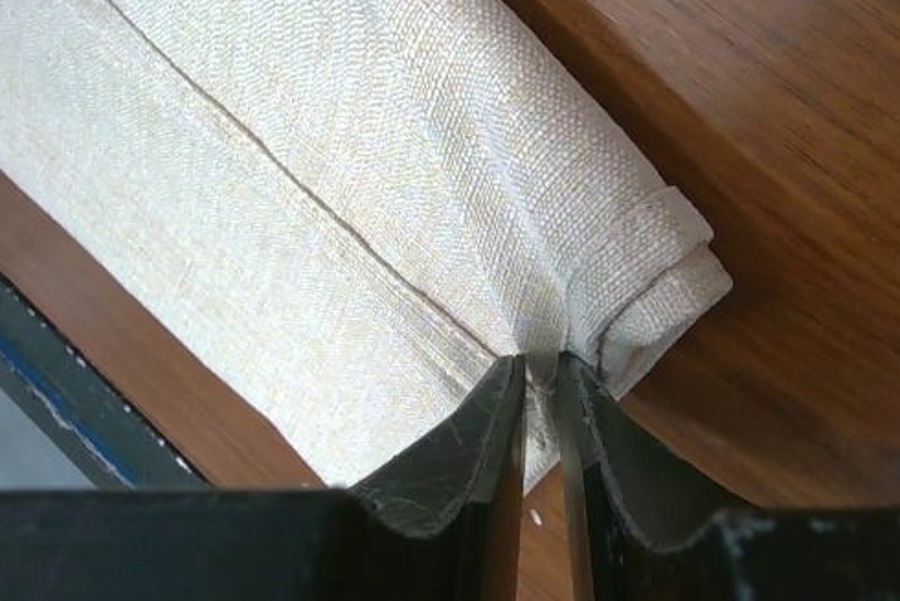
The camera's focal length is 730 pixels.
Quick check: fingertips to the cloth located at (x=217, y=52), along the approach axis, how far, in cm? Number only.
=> 6.2
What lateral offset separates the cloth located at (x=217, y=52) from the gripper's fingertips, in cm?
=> left: 7.3
